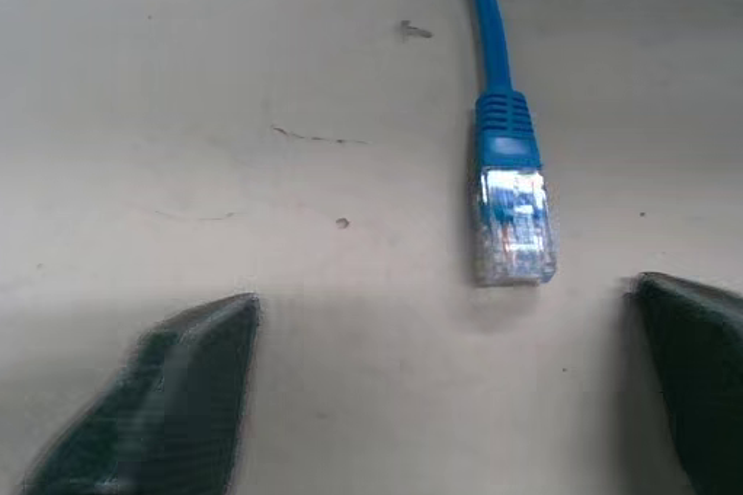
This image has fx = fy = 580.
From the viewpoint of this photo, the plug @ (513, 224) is 10 cm away.
